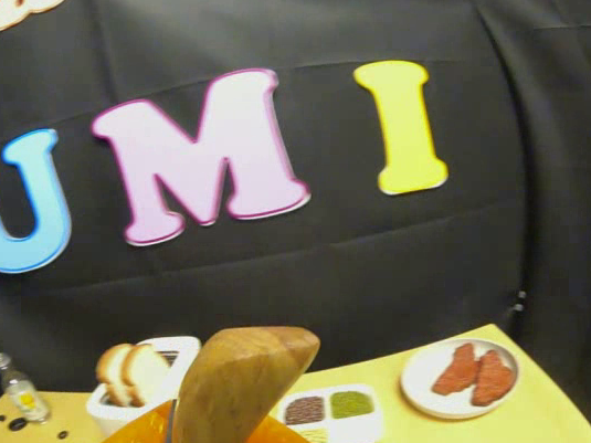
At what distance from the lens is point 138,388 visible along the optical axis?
1.208 feet

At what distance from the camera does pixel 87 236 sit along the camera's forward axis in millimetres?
599

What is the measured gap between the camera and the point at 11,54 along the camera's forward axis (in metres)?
0.49

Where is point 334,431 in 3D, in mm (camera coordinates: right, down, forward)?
(80, 343, 439)

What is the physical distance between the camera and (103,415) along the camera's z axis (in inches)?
13.17

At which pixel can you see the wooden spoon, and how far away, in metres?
(230, 400), 0.074 metres

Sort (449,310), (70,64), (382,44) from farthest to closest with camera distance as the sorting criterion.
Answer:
(449,310) > (382,44) > (70,64)

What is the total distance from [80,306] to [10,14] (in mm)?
784

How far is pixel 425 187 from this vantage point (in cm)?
74.6

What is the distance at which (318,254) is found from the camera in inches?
27.56

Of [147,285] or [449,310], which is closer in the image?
[147,285]

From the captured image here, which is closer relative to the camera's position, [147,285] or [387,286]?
[147,285]

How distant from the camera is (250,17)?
0.61 m

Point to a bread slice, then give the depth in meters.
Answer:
(143,380), 0.378 meters

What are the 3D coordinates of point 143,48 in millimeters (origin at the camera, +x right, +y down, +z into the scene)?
(-267, -392, 566)

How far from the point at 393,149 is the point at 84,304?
29.21 inches

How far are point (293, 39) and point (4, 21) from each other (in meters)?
0.64

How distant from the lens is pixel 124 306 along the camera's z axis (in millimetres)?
633

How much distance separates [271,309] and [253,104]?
456 mm
